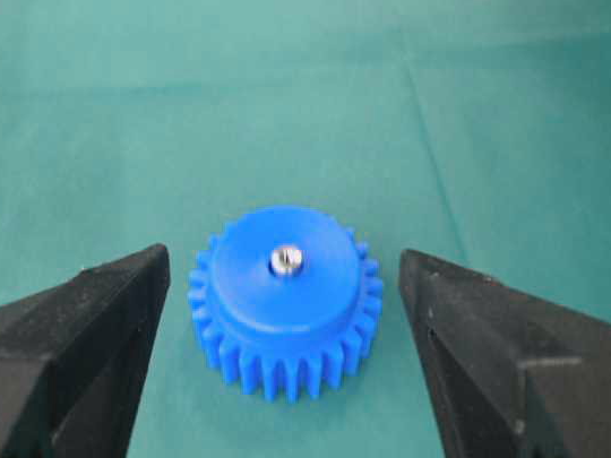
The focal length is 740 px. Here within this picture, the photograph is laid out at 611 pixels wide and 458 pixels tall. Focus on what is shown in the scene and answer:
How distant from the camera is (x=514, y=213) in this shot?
0.357 m

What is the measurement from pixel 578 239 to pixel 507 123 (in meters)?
0.076

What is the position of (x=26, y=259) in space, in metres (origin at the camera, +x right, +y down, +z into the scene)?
(-0.129, 0.014, 0.337)

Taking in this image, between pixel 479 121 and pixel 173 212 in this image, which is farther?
pixel 479 121

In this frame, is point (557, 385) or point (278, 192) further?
point (278, 192)

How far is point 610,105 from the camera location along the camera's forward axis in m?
0.398

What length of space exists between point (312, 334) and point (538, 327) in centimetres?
17.0

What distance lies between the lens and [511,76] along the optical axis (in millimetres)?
410

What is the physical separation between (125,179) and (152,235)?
1.49 inches

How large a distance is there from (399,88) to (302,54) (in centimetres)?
5.9

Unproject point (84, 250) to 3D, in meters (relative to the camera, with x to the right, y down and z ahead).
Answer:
(-0.103, 0.010, 0.340)

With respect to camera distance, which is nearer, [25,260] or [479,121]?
[25,260]

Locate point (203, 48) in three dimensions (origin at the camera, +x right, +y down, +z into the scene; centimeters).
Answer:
(-5.8, -10.3, 41.8)

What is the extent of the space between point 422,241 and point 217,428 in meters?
0.128

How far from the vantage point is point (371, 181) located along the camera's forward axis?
36.6 centimetres

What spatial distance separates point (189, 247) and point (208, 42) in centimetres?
13.9

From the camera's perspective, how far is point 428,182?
14.42 inches

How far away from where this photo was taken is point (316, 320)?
0.273 metres

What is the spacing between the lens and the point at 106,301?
0.384 ft

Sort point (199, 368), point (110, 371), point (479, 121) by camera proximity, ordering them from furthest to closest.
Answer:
1. point (479, 121)
2. point (199, 368)
3. point (110, 371)

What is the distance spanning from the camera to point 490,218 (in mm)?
355

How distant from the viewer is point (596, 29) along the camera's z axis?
432mm

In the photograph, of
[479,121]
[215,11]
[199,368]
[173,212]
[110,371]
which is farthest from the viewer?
[215,11]
